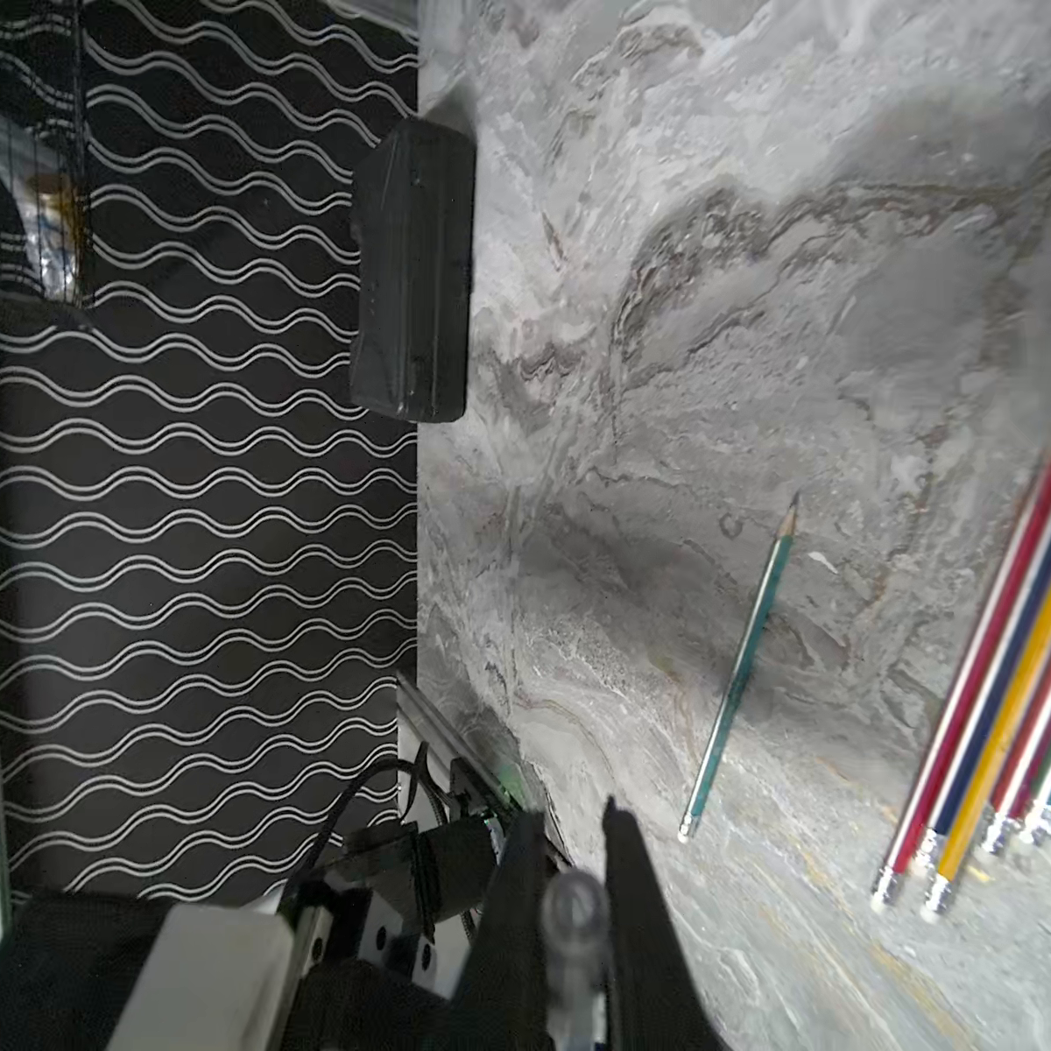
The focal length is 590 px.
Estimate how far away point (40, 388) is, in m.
0.534
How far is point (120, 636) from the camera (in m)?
0.583
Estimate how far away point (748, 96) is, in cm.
26.6
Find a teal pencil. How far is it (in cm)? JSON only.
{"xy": [789, 523], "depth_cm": 25.5}
